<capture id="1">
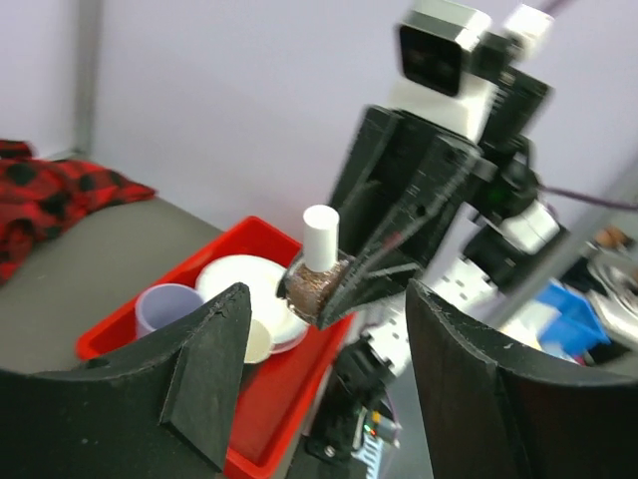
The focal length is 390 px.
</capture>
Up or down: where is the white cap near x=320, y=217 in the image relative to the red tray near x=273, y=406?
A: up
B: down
A
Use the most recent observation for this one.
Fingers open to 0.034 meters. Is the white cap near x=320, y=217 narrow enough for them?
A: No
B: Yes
B
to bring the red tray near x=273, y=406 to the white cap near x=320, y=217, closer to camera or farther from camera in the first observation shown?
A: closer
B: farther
A
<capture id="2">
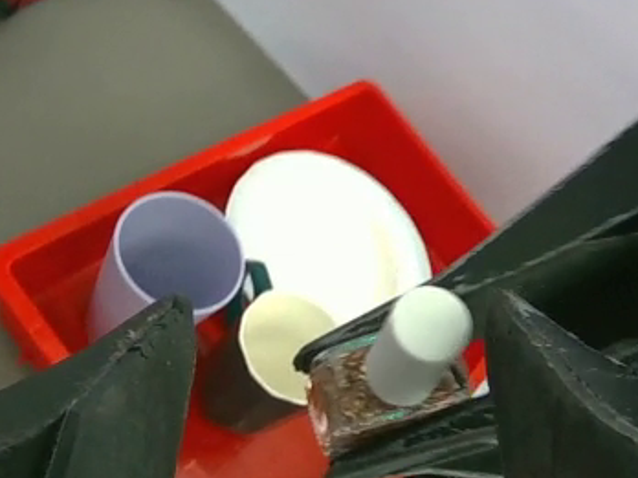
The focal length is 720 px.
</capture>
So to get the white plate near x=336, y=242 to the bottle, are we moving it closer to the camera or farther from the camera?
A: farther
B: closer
B
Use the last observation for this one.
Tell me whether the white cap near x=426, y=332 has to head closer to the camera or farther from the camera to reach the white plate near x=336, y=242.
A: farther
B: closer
A
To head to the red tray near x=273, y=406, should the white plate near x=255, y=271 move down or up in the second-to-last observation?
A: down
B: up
A
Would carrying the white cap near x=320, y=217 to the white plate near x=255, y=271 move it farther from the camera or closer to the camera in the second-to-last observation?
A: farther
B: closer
A
